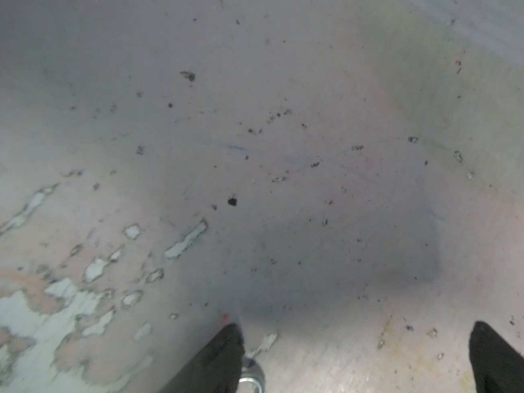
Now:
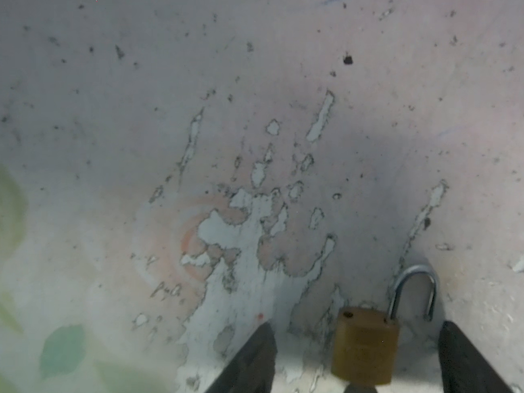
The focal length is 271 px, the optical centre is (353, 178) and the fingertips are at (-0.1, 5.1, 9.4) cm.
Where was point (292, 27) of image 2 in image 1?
[189, 152]
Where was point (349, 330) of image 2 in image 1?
out of view
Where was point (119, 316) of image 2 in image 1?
out of view
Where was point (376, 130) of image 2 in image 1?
[236, 269]
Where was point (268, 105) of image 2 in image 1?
[136, 209]
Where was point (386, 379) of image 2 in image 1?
out of view
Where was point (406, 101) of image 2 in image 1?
[270, 254]
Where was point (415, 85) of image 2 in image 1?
[282, 244]
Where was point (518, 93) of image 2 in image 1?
[358, 280]
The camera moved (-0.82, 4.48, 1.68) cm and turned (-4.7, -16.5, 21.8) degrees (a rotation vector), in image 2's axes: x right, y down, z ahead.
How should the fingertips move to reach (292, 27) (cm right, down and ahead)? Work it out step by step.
Match in image 1: (189, 152)
Lens distortion: small
Without the rotation = (189, 152) rotated by (4.7, 16.5, -21.8) degrees = (278, 176)
Shift in y = 176 - 27 = 149 px
Pixels from centre = 176 - 178 = -2 px
Depth = (focal length × move down - pixels from centre × move ahead) / shift = (271 × 4.48 - (-2) × 1.68) / 149 = (1214.08 - (-3.36)) / 149 = 1217.44 / 149 = 8.2 cm
Right of the camera ≈ -1.8 cm
Down from the camera ≈ -4.2 cm
Offset = (right, down, depth) - fingertips = (-1.8, -4.2, 8.2) - (-0.1, 5.1, 9.4) = (-1.7, -9.3, -1.2) cm
Between the fingers? no
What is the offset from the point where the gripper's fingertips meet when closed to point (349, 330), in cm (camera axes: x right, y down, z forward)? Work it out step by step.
Match in image 1: out of view, so can't triangulate
Estimated depth ≈ 8.7 cm
Right of the camera ≈ -0.1 cm
Down from the camera ≈ 4.5 cm
Offset = (right, down, depth) - fingertips = (-0.1, 4.5, 8.7) - (-0.1, 5.1, 9.4) = (0.0, -0.6, -0.7) cm
Between the fingers? yes
